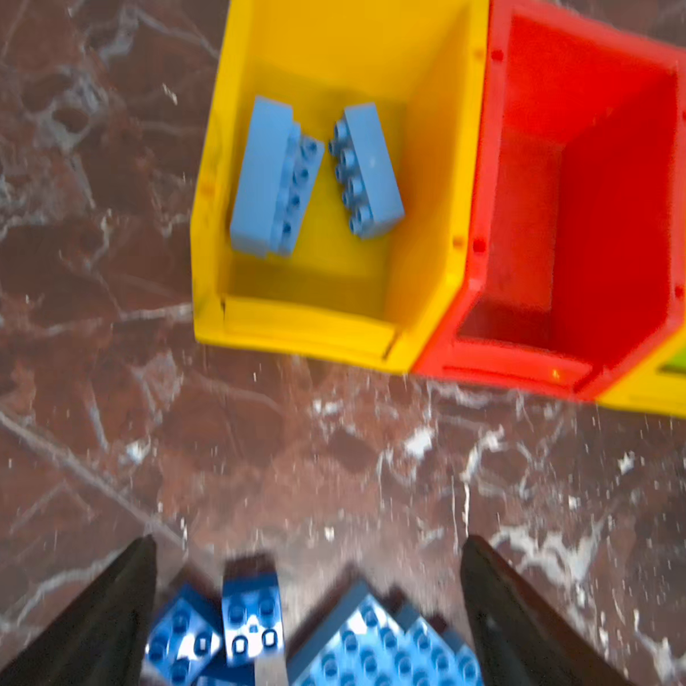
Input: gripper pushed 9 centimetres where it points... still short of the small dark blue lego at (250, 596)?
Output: No.
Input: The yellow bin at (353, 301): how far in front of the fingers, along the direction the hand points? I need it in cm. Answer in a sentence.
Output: Depth-wise, along the approach, the yellow bin at (353, 301) lies in front of the fingers by 16.9 centimetres.
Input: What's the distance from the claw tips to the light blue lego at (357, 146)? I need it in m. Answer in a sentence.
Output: Measured from the fingertips, the light blue lego at (357, 146) is 0.200 metres away.
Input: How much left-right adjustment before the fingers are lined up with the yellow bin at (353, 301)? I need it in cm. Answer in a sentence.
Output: Relative to the jaws, the side-to-side position of the yellow bin at (353, 301) is 3.2 centimetres right.
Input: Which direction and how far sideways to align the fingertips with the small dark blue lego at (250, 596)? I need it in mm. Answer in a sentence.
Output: The left-right offset of the small dark blue lego at (250, 596) with respect to the end effector is 30 millimetres left.
